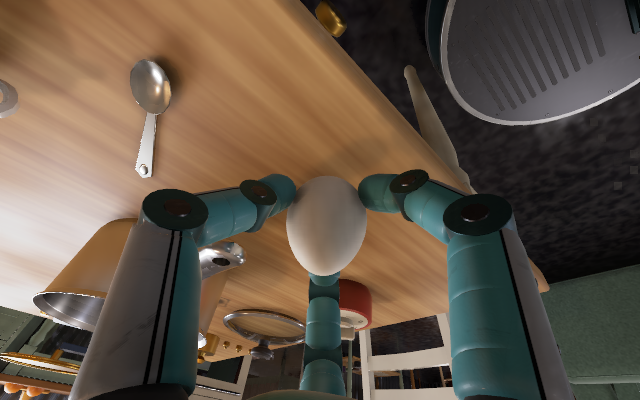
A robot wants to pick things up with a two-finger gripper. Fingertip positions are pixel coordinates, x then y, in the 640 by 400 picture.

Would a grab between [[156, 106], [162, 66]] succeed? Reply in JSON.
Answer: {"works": false, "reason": "too_narrow"}

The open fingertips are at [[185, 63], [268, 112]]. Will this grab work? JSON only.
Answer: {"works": false, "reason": "misses"}

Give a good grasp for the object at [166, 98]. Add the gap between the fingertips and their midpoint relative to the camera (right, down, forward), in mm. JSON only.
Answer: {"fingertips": [[117, 63], [190, 105]], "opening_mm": 48, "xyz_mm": [-112, -78, 173]}

